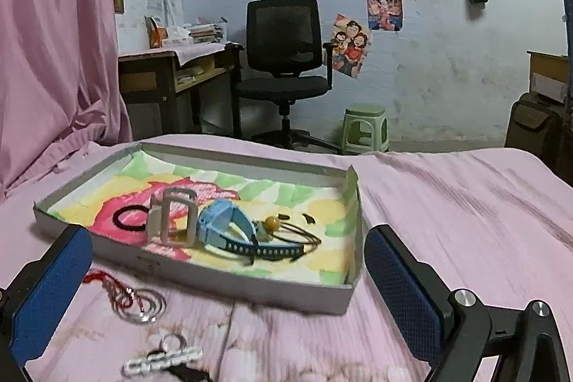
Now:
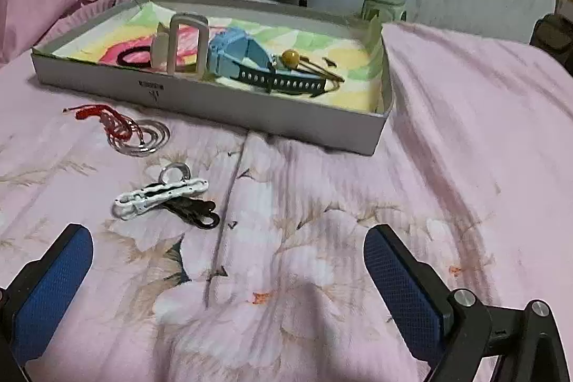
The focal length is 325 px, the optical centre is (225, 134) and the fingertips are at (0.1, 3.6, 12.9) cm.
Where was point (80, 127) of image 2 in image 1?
[85, 292]
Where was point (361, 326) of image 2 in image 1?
out of view
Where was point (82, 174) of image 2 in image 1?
[93, 340]
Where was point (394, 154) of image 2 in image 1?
[364, 310]
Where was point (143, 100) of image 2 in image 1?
[140, 268]
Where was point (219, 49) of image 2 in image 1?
[207, 223]
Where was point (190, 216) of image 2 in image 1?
[188, 380]
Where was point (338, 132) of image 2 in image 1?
[313, 301]
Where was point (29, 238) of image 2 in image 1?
out of view
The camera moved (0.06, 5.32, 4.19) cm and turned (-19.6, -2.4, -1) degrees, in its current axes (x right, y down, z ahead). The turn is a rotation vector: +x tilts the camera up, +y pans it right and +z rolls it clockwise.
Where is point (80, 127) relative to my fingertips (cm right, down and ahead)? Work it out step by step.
In image 1: (85, 292)
Lens distortion: too large to triangulate
Estimated depth ≈ 24.4 cm
Right of the camera ≈ -11.7 cm
Down from the camera ≈ -0.6 cm
From the fingertips = (right, down, depth) − fingertips = (-11.7, -0.6, 24.4) − (0.1, 3.6, 12.9) = (-11.8, -4.2, 11.5) cm
Would the fingertips close on that exact spot? no
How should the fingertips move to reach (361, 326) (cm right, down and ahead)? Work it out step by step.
In image 1: out of view, so can't triangulate
Estimated depth ≈ 11.0 cm
Right of the camera ≈ 5.7 cm
Down from the camera ≈ 8.1 cm
From the fingertips = (right, down, depth) − fingertips = (5.7, 8.1, 11.0) − (0.1, 3.6, 12.9) = (5.6, 4.5, -1.9) cm
Would the fingertips close on that exact spot? no
